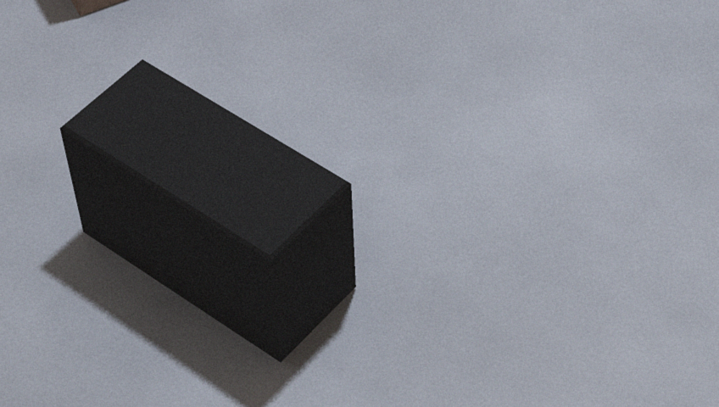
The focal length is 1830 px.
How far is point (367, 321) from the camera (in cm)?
43.5
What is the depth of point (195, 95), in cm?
42.9
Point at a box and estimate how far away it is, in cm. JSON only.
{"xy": [213, 208], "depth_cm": 40.7}
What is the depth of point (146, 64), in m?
0.436
